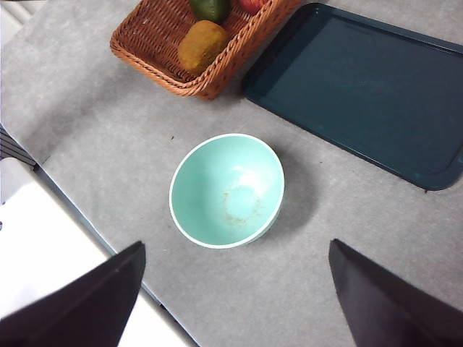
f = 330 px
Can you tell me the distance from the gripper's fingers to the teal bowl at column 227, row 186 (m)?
0.250 m
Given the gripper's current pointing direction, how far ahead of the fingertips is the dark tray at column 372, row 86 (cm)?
27.5 cm
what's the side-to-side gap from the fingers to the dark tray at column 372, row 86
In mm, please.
152 mm right
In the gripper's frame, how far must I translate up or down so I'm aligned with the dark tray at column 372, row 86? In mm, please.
29 mm up
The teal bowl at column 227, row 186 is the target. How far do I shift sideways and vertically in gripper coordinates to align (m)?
0.012 m left / 0.077 m down
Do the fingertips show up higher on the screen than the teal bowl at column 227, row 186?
no
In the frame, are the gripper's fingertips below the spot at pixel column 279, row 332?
no
